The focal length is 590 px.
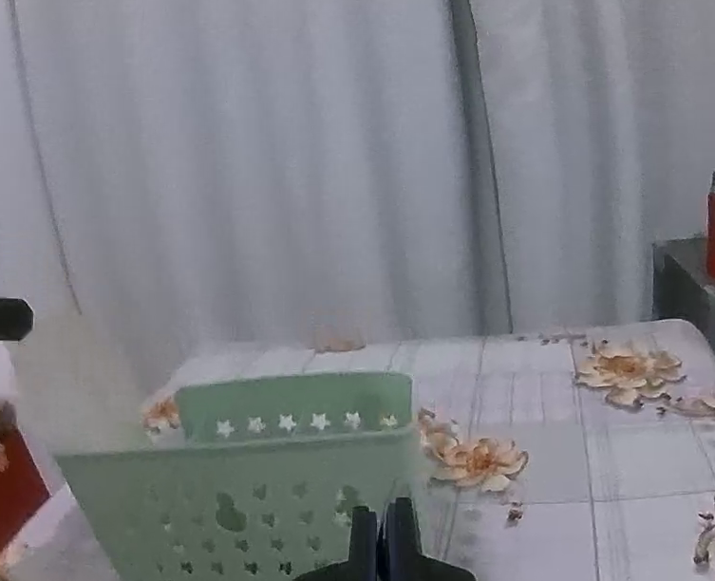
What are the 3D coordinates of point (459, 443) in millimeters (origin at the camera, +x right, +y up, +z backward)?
(84, -126, -466)

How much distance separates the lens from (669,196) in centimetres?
109.2

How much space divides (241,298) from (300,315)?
0.14m

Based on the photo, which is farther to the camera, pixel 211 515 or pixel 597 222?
pixel 597 222

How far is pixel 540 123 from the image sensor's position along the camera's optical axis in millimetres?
938

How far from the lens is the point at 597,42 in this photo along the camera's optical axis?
91.2cm

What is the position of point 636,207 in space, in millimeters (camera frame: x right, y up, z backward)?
(511, 168, -989)

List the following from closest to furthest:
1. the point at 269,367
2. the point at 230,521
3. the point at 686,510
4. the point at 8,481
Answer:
the point at 230,521 → the point at 686,510 → the point at 269,367 → the point at 8,481

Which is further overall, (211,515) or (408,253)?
(408,253)

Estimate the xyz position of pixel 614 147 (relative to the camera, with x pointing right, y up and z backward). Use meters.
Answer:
(0.456, 0.270, -0.960)

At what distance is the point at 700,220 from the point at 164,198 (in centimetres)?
115.7

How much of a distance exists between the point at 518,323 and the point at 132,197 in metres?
0.88

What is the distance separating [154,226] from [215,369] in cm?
66.5

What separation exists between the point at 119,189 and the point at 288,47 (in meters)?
0.50

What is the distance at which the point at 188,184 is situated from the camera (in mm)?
1205

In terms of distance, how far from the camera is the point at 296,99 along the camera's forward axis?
1.10 metres

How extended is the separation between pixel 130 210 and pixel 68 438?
1093mm

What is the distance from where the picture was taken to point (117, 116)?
3.907ft

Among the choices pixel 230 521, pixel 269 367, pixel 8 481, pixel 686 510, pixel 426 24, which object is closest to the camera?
pixel 230 521

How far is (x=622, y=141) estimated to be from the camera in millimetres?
953

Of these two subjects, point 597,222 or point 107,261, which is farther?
point 107,261

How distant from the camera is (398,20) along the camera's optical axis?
39.50 inches

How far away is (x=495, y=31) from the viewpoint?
2.983 ft
